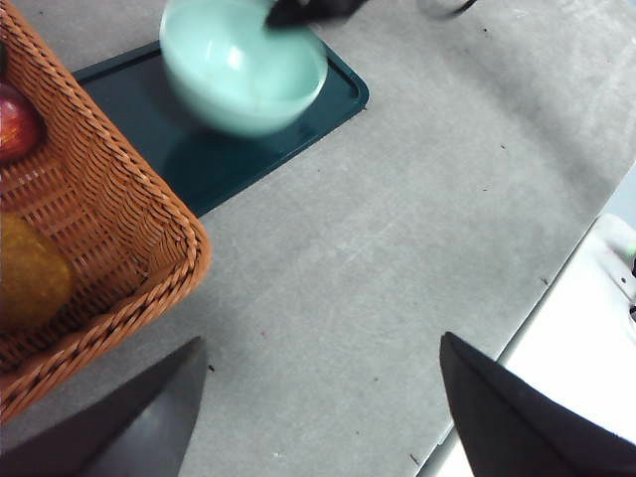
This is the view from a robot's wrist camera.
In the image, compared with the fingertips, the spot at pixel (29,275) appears higher.
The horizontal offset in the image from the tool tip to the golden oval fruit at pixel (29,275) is 167mm to the left.
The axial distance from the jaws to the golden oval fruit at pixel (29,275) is 126mm.
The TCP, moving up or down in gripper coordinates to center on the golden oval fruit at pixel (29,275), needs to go 37mm down.
